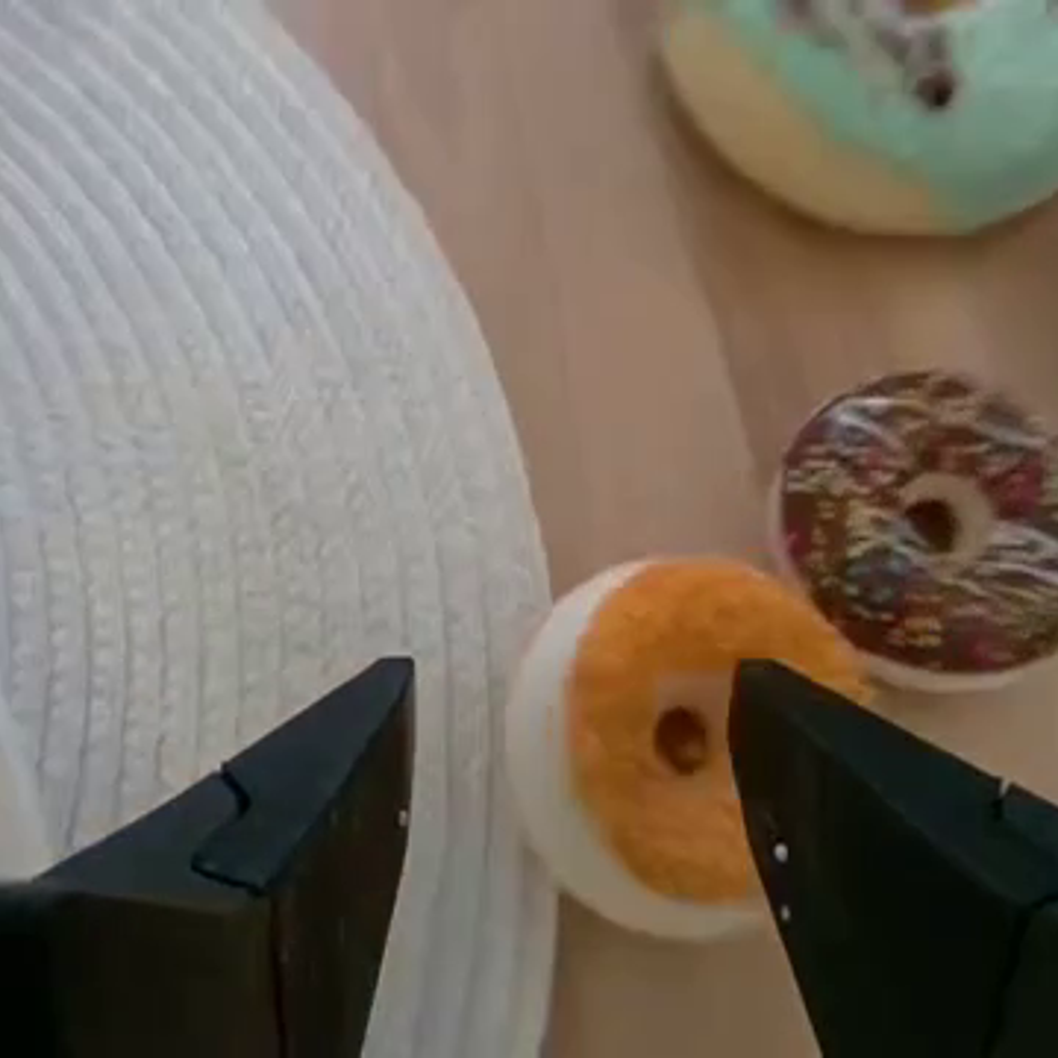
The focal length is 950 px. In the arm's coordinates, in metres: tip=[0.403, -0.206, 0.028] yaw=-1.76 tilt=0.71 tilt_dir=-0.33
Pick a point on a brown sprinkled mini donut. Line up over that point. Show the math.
Brown sprinkled mini donut: at (938, 524)
Spot straight below the gripper: (543, 715)
Error right in the image ≈ 0.059 m
Error up in the image ≈ 0.028 m
Image right, in the arm's axes = (cos(yaw), sin(yaw)) = (cos(-1.76), sin(-1.76)) = (-0.188, -0.982)
Image up, in the arm's axes = (-sin(yaw), cos(yaw)) = (0.982, -0.188)
Move = error right · image right + error up · image up = 0.059 · (-0.188, -0.982) + 0.028 · (0.982, -0.188) = (0.016, -0.063) m
New position = tip + move = (0.403, -0.206) + (0.016, -0.063) = (0.419, -0.269) m
Length of the move = √(0.016² + (-0.063)²) = 0.065 m
Already lined up (within 0.02 m)? 0.065 ≥ 0.02, so no
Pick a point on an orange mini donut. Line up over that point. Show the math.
Orange mini donut: at (671, 736)
Spot straight below the gripper: (543, 715)
Error right in the image ≈ 0.016 m
Error up in the image ≈ -0.003 m
Image right, in the arm's axes = (cos(yaw), sin(yaw)) = (cos(-1.76), sin(-1.76)) = (-0.188, -0.982)
Image up, in the arm's axes = (-sin(yaw), cos(yaw)) = (0.982, -0.188)
Move = error right · image right + error up · image up = 0.016 · (-0.188, -0.982) + (-0.003) · (0.982, -0.188) = (-0.006, -0.015) m
New position = tip + move = (0.403, -0.206) + (-0.006, -0.015) = (0.397, -0.221) m
Length of the move = √((-0.006)² + (-0.015)²) = 0.016 m
Already lined up (within 0.02 m)? 0.016 < 0.02, so yes
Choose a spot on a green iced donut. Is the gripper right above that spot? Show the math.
Green iced donut: at (915, 98)
Spot straight below the gripper: (543, 715)
Error right in the image ≈ 0.056 m
Error up in the image ≈ 0.089 m
Image right, in the arm's axes = (cos(yaw), sin(yaw)) = (cos(-1.76), sin(-1.76)) = (-0.188, -0.982)
Image up, in the arm's axes = (-sin(yaw), cos(yaw)) = (0.982, -0.188)
Move = error right · image right + error up · image up = 0.056 · (-0.188, -0.982) + 0.089 · (0.982, -0.188) = (0.077, -0.072) m
New position = tip + move = (0.403, -0.206) + (0.077, -0.072) = (0.480, -0.278) m
Length of the move = √(0.077² + (-0.072)²) = 0.105 m
Lined up (within 0.02 m)? 0.105 ≥ 0.02, so no
